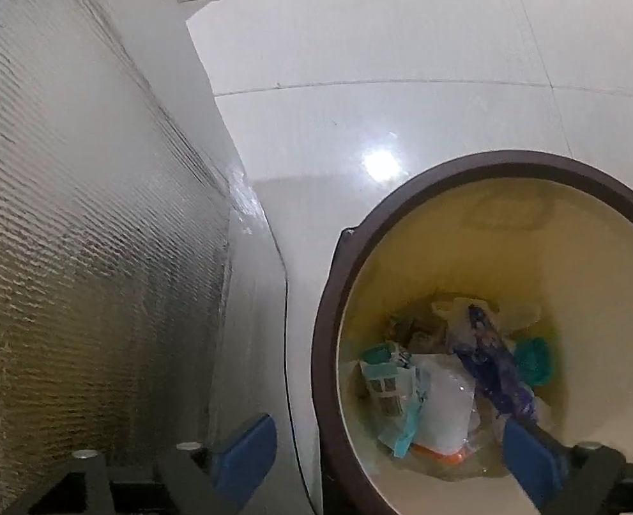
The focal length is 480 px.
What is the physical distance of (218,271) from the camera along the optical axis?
1.270 feet

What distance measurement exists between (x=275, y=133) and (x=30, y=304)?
734mm

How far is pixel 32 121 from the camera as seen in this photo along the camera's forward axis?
6.11 inches

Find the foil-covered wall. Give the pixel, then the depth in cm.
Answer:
[40,229], 16.2 cm

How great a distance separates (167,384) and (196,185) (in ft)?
0.478

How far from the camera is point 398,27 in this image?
90.7 centimetres

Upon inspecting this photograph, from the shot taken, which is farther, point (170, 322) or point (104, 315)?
point (170, 322)

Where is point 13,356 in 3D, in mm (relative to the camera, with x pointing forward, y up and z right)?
(140, -30, -108)

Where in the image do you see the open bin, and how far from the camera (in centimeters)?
(519, 332), 43.0 centimeters

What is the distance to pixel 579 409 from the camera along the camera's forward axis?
0.352 m

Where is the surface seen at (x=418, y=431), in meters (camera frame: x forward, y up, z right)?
(0.429, -0.166, 0.096)

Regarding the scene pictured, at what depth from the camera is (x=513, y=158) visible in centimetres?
25.6

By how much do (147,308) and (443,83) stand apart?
78.1 cm

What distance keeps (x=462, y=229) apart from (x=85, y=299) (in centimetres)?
24.5

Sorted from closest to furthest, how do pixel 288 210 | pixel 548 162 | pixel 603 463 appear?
pixel 603 463, pixel 548 162, pixel 288 210

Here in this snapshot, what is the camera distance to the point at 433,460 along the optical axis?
1.381ft

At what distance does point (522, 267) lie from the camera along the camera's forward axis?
37.3 cm

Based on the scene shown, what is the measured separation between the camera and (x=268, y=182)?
2.694 feet

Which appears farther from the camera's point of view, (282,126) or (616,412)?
(282,126)
